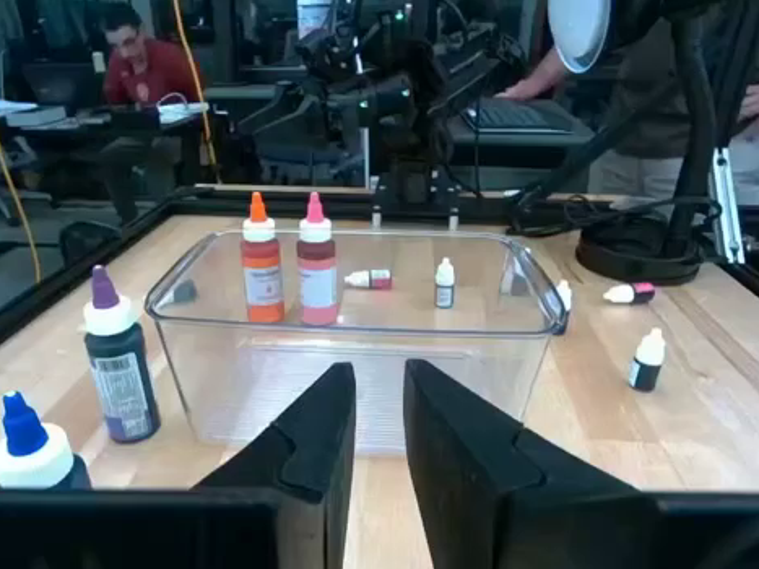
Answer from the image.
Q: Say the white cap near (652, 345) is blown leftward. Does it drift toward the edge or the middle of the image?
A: the middle
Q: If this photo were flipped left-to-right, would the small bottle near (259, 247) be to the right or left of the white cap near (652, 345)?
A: right
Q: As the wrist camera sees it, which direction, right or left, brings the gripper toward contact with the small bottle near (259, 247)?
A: left
